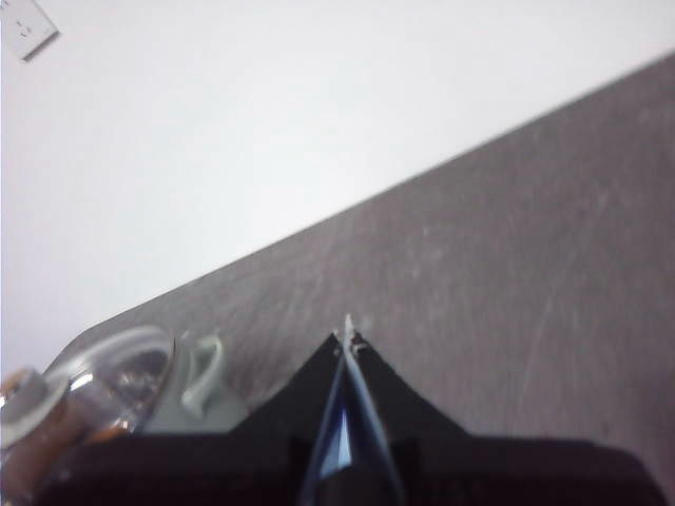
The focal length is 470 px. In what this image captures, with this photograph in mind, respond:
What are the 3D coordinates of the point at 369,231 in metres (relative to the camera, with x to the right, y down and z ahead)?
(0.036, -0.031, 0.717)

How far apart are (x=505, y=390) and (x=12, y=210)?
0.958m

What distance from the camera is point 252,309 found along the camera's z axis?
0.712 m

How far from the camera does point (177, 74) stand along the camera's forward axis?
756 mm

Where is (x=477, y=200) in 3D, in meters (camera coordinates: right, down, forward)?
(0.172, -0.067, 0.623)

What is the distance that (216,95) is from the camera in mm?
768

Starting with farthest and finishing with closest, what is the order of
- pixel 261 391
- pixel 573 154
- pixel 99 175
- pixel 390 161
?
pixel 99 175
pixel 390 161
pixel 573 154
pixel 261 391

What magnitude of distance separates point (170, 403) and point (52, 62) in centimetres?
67.1

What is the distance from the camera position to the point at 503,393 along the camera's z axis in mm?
371

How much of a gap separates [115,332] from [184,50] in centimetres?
55.7

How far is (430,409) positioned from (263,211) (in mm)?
806

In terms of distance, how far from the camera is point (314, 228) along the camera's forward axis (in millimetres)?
848

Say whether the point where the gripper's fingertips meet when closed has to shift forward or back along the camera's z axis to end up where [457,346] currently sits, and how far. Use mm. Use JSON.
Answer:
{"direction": "forward", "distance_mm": 301}

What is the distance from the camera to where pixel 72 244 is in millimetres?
946

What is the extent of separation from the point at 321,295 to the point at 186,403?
0.945 feet

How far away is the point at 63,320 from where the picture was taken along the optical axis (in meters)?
1.058

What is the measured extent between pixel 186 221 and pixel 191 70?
279 millimetres

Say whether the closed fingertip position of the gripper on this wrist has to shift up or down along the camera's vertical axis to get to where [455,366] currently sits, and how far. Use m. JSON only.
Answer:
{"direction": "down", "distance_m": 0.075}

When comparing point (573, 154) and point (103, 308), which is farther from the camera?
point (103, 308)

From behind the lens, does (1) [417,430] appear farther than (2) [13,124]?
No

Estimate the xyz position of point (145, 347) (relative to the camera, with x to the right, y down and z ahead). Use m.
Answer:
(-0.200, 0.095, 0.475)

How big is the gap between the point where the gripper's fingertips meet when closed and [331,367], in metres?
0.029

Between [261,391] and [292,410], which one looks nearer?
[292,410]

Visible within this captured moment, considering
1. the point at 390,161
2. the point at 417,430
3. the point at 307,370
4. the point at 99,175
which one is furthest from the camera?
the point at 99,175

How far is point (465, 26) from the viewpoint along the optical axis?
0.679 metres

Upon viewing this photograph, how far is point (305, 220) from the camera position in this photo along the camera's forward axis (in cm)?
87.1

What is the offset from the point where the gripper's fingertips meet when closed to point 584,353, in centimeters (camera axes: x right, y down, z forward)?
(18.0, 5.1, 22.7)
